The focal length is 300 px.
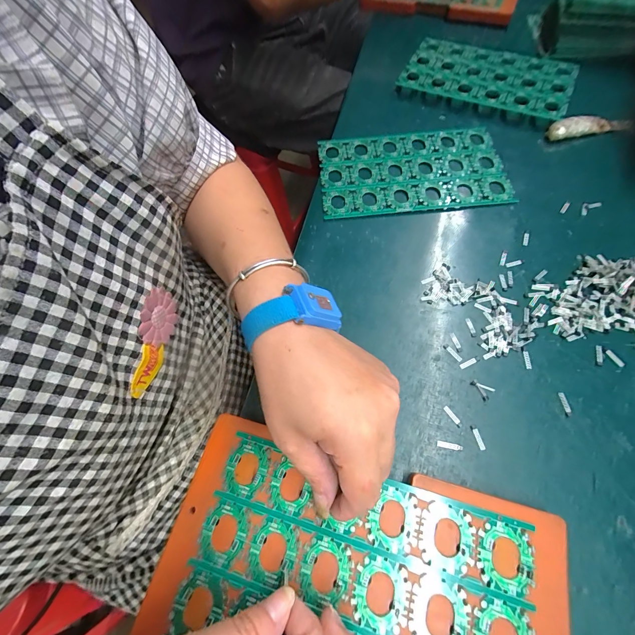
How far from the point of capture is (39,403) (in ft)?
0.47

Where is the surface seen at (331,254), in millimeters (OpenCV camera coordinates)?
(14, -64, 305)

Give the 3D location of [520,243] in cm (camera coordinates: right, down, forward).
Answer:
(20.4, -7.5, 30.3)

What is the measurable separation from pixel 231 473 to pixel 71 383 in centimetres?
11.6

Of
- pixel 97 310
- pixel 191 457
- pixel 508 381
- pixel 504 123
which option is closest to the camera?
pixel 97 310

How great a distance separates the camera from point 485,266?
29.2 cm

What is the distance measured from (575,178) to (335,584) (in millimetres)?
443

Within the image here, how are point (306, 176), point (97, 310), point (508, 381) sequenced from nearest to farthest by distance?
point (97, 310), point (508, 381), point (306, 176)

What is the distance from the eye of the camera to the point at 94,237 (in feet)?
0.54

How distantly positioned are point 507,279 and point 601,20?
1.593ft

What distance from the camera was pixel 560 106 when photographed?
38.6 centimetres

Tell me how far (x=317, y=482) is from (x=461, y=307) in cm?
19.3

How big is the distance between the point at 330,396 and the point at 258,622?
115 millimetres

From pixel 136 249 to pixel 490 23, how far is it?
0.72 m

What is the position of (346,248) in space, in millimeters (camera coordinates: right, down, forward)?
(29, -71, 309)

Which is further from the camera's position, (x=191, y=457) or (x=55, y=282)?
(x=191, y=457)

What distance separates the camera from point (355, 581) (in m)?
0.18

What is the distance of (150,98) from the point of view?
0.20 meters

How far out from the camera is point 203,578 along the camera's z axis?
0.19 metres

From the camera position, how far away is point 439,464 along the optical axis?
221mm

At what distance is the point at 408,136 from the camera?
371 millimetres

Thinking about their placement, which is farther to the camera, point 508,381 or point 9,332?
point 508,381

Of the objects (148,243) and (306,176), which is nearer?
(148,243)
